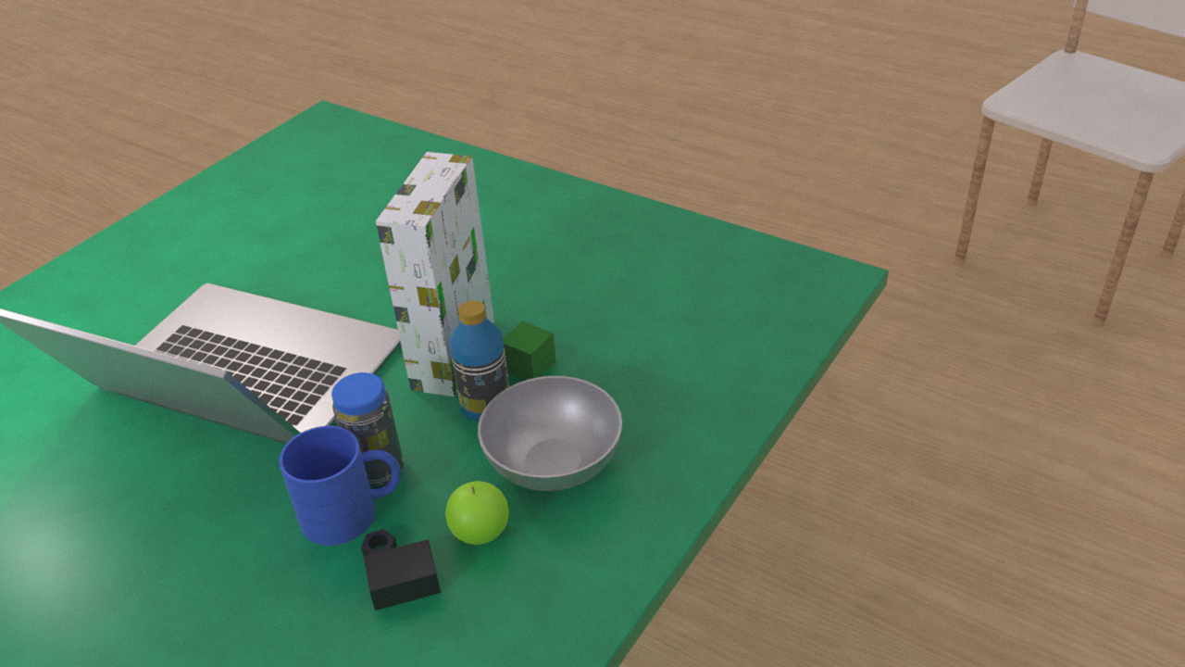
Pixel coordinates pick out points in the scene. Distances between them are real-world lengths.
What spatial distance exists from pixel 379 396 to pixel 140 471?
0.335m

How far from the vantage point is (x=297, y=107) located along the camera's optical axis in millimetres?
3697

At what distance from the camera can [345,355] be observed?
4.572ft

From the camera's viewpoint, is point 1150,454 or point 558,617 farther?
point 1150,454

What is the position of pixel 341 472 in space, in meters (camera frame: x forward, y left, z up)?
(1.110, 0.260, -0.144)

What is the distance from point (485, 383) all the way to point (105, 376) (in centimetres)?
46.7

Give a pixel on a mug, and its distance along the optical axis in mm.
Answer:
(339,495), 1123 mm

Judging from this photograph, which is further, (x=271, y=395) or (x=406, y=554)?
(x=271, y=395)

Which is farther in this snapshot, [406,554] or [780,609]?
[780,609]

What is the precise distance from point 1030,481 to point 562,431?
136.7cm

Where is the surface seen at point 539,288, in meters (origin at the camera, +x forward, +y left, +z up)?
(1.506, 0.075, 0.063)

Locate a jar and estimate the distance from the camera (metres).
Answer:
[367,421], 1.158 metres

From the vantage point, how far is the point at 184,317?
4.830 ft

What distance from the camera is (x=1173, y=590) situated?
2.014 metres

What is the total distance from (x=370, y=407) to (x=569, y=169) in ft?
7.317

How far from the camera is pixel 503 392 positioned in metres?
1.254

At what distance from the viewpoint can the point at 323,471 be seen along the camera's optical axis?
1203 millimetres

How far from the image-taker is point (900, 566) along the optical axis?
2.086 meters

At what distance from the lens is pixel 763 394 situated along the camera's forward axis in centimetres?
131.8
